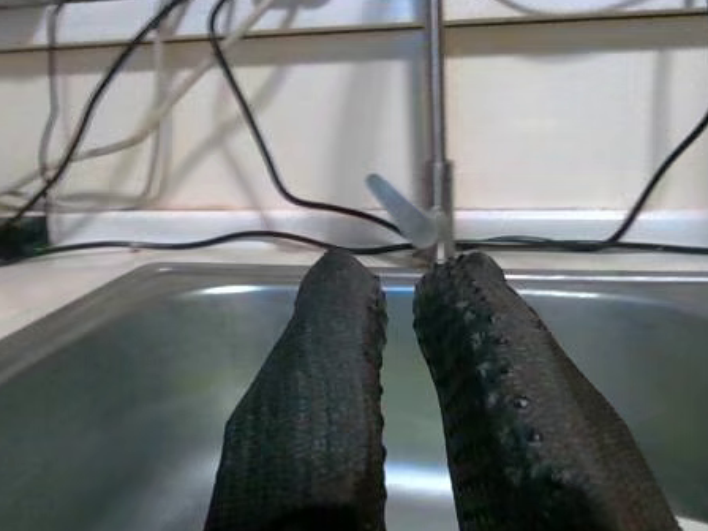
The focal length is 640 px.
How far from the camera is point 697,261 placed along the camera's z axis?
500 millimetres

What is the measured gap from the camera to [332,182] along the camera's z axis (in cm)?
58.9

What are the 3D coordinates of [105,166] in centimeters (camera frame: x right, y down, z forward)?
(-25.0, -10.0, 63.2)

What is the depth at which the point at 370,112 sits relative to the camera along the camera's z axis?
0.562m

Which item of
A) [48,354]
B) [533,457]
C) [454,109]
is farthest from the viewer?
[454,109]

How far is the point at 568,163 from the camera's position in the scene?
1.761 feet

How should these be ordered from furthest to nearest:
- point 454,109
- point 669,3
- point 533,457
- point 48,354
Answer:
point 454,109
point 669,3
point 48,354
point 533,457

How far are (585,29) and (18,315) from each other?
49.5 centimetres

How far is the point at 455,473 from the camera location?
76mm

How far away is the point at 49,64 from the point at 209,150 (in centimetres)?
17.8

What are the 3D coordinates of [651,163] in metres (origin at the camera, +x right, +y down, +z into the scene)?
(0.251, -0.086, 0.523)

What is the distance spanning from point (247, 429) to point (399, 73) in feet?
1.706

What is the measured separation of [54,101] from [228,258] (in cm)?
24.2

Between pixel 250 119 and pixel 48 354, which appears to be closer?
pixel 48 354

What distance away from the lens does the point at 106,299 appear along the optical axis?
495mm

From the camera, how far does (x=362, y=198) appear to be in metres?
0.587

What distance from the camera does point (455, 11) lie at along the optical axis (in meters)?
0.495

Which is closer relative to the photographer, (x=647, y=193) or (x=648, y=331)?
(x=648, y=331)

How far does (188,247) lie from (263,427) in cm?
57.2

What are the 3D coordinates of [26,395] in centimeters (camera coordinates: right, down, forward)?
(-19.9, 7.8, 39.0)

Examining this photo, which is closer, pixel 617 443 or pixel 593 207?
pixel 617 443

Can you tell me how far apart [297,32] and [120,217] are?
10.32 inches

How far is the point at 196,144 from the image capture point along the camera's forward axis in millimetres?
606
